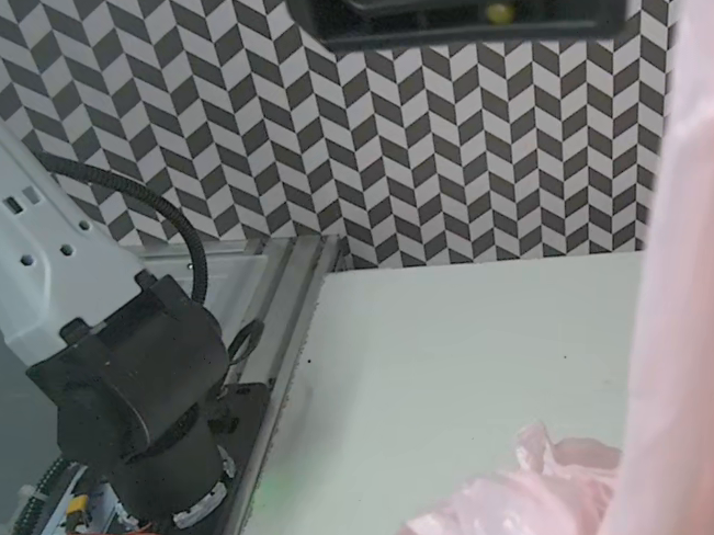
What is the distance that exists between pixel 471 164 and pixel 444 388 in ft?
0.758

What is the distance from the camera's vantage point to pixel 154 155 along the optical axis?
31.02 inches

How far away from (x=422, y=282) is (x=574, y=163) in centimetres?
18.3

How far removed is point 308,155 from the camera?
75.3 cm

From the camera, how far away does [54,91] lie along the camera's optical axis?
2.536ft

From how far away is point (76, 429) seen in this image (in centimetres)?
47.6

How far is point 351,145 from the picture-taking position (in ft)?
2.421

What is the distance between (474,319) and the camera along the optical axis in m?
0.653

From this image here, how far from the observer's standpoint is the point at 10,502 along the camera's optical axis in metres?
0.588

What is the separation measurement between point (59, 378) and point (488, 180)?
0.412m

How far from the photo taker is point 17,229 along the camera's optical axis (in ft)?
1.423

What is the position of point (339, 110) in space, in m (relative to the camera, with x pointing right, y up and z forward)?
(-0.006, 0.135, 0.722)

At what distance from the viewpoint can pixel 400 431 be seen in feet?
1.842

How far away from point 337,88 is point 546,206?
22.3 centimetres

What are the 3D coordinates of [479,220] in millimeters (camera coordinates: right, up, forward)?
(130, 44, 748)

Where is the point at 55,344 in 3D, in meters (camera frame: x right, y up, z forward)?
(-0.146, -0.040, 0.446)
